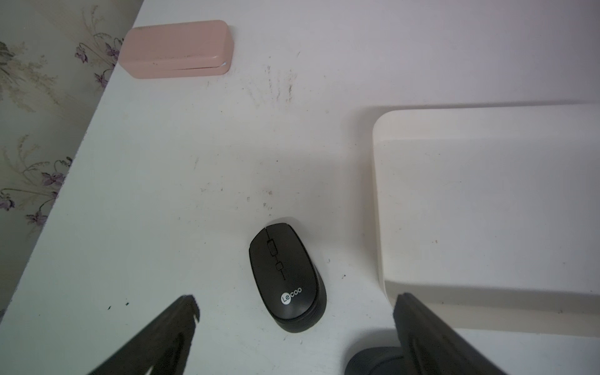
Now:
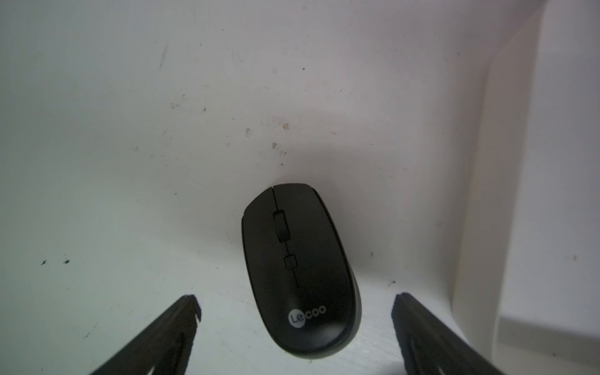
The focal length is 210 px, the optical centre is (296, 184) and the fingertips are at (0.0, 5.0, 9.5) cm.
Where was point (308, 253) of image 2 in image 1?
[289, 259]
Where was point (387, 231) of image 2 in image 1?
[336, 244]
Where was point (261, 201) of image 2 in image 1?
[259, 236]
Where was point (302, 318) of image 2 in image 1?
[288, 298]
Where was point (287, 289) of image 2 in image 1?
[278, 282]
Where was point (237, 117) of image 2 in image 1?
[241, 191]
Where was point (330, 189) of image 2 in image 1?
[299, 225]
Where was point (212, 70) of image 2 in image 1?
[226, 167]
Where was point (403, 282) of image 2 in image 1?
[350, 274]
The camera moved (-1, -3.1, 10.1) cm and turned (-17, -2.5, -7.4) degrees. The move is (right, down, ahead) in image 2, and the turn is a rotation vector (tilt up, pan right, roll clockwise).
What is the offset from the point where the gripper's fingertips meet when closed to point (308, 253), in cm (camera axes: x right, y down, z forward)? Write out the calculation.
In image 1: (289, 259)
Lens distortion: small
With the camera's turn undone = (289, 259) rotated by (17, 2.5, 7.4) degrees = (293, 193)
Shift in y = 193 − 253 = -60 px
Pixels from centre = 193 − 184 = 9 px
Depth = (focal length × move down − pixels from centre × move ahead) ÷ shift = (210 × (-3.1) − 9 × 10.1) ÷ (-60) = (-651 − 90.9) ÷ (-60) = -741.9 ÷ (-60) = 12.4 cm
Right of the camera ≈ 0.7 cm
Down from the camera ≈ 3.8 cm
Offset = (right, down, depth) − fingertips = (0.7, 3.8, 12.4) − (0.0, 5.0, 9.5) = (0.7, -1.2, 2.9) cm
Between the fingers? no
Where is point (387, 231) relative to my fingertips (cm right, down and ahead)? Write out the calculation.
In image 1: (336, 244)
Lens distortion: small
With the camera's turn undone = (336, 244) rotated by (17, 2.5, 7.4) degrees = (340, 186)
Shift in x = 340 − 387 = -47 px
Pixels from centre = 340 − 296 = 44 px
Depth = (focal length × move right − pixels from centre × move ahead) ÷ shift = (210 × (-1) − 44 × 10.1) ÷ (-47) = (-210 − 444.4) ÷ (-47) = -654.4 ÷ (-47) = 13.9 cm
Right of the camera ≈ 6.0 cm
Down from the camera ≈ 2.9 cm
Offset = (right, down, depth) − fingertips = (6.0, 2.9, 13.9) − (0.0, 5.0, 9.5) = (6.0, -2.1, 4.4) cm
Between the fingers? no
